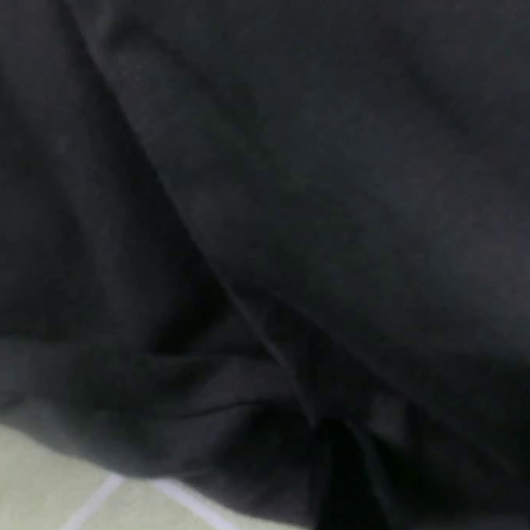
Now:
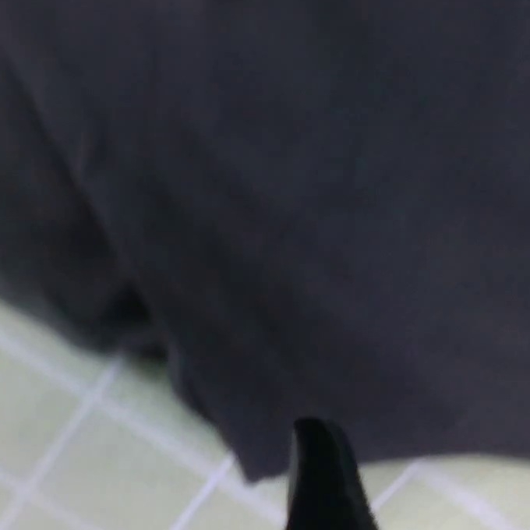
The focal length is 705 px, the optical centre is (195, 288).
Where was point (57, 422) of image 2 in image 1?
out of view
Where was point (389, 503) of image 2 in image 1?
out of view
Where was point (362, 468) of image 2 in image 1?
out of view
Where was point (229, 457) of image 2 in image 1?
out of view
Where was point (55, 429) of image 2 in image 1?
out of view
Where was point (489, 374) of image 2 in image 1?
out of view
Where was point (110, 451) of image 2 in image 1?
out of view
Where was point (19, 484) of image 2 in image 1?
out of view
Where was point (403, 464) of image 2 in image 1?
out of view
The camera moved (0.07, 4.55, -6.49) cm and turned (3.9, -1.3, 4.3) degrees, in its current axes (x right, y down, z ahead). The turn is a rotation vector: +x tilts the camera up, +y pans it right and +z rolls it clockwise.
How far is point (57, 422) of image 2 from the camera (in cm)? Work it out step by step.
Match in image 1: out of view, so can't triangulate
Depth: about 21.8 cm
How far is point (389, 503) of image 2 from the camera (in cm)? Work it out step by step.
Match in image 1: out of view, so can't triangulate
Depth: about 22.2 cm
